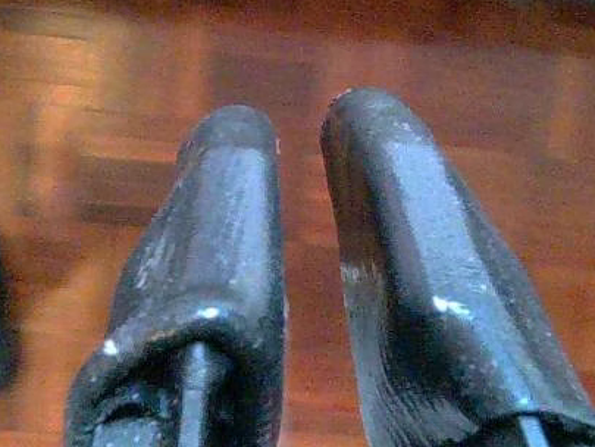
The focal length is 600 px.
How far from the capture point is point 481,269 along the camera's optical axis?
63 millimetres

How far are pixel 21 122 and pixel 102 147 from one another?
3.90 inches

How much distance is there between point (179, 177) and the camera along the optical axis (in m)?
0.072

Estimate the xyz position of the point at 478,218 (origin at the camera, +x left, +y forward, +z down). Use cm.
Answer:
(-2.0, 6.7, -0.1)

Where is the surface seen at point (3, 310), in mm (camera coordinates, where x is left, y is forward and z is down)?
(342, 685, 101)

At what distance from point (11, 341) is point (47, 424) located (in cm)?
11.3

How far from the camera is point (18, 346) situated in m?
0.699

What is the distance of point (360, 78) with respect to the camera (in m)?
0.660

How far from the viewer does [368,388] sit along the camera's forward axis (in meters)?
0.073

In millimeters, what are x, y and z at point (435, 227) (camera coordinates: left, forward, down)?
(-15, 64, 0)

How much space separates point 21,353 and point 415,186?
738 millimetres

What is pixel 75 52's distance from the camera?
654 mm

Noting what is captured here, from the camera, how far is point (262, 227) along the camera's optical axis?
64 millimetres

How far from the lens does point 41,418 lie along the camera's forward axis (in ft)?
2.358

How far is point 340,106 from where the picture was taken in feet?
0.294
